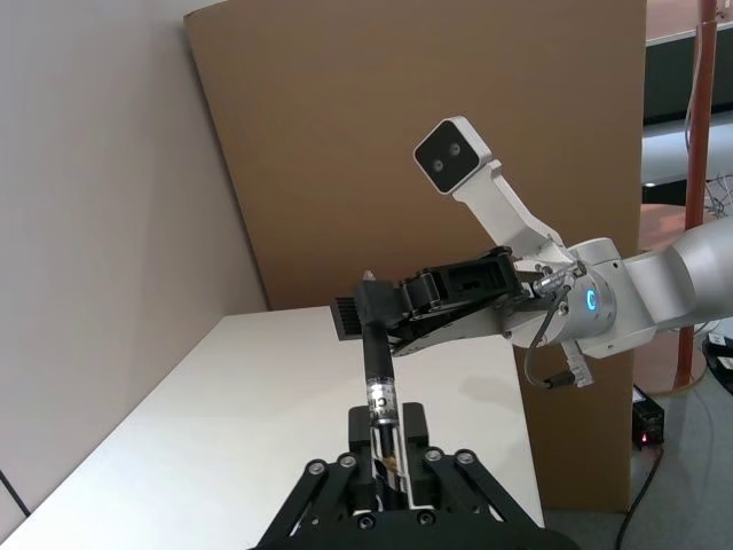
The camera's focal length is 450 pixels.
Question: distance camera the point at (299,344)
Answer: 26.9in.

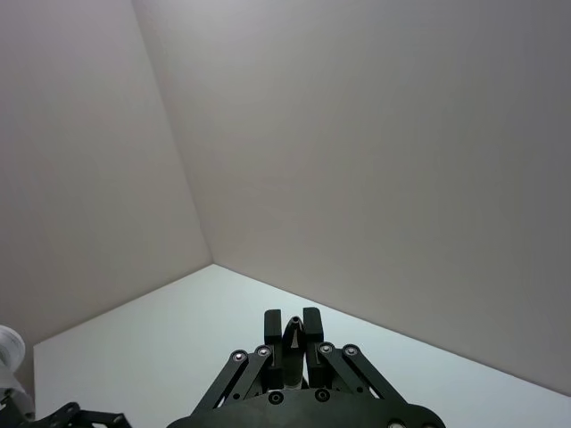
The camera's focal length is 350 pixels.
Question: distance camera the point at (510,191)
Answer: 14.1in.

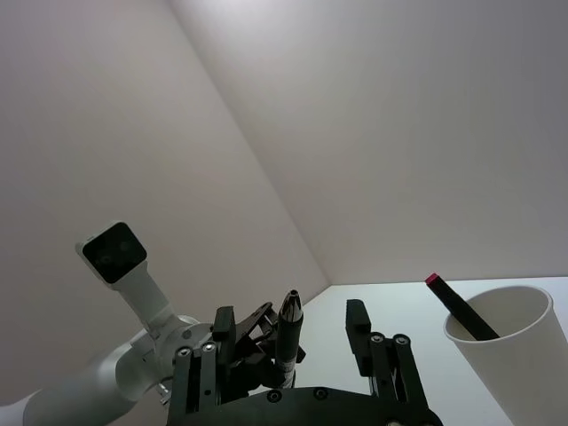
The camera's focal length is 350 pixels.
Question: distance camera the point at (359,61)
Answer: 23.5in.

